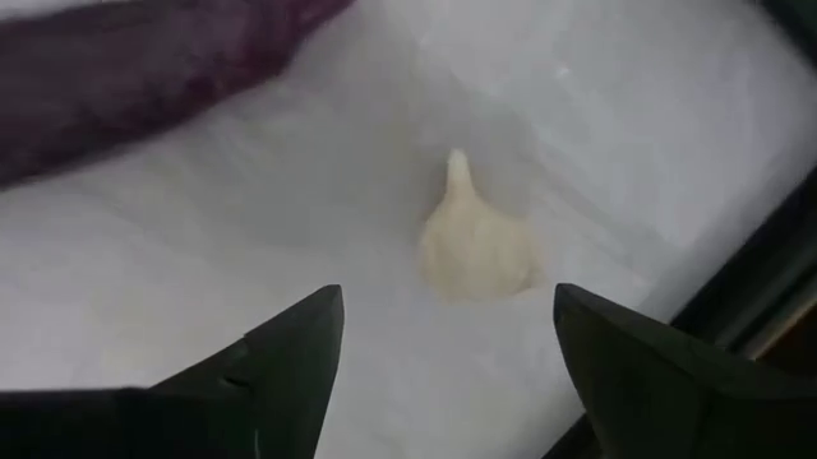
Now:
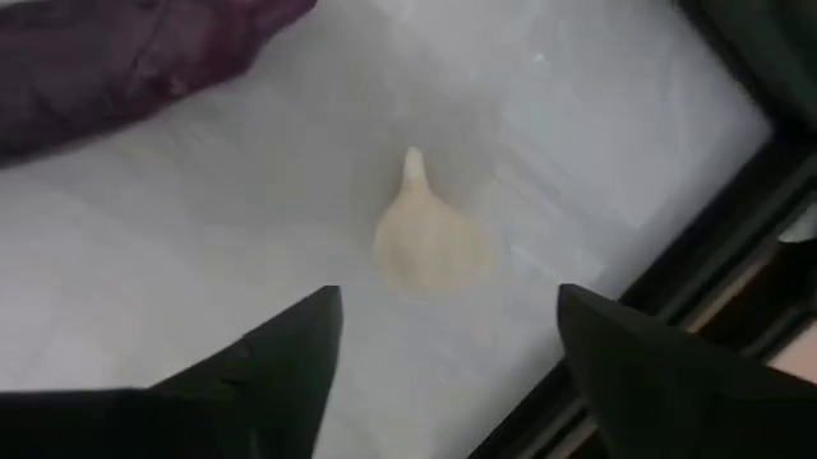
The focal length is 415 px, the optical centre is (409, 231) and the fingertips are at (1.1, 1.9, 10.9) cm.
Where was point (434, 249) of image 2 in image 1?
[479, 259]
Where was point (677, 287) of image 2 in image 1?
[735, 311]
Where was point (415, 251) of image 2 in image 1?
[460, 260]
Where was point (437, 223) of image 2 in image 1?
[483, 229]
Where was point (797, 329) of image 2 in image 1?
out of view
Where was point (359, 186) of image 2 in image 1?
[400, 193]
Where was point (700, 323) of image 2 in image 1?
[762, 350]
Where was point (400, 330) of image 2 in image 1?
[443, 344]
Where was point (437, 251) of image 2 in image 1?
[481, 261]
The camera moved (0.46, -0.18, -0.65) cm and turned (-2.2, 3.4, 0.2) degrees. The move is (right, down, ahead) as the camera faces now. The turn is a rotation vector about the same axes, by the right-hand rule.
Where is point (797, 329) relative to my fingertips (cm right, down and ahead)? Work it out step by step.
Match in image 1: out of view, so can't triangulate
Depth by eye ≈ 17.7 cm
Right of the camera ≈ 16.8 cm
Down from the camera ≈ 4.2 cm
Offset = (right, down, depth) - fingertips = (16.8, 4.2, 17.7) - (1.1, 1.9, 10.9) = (15.7, 2.3, 6.8) cm
Between the fingers? no
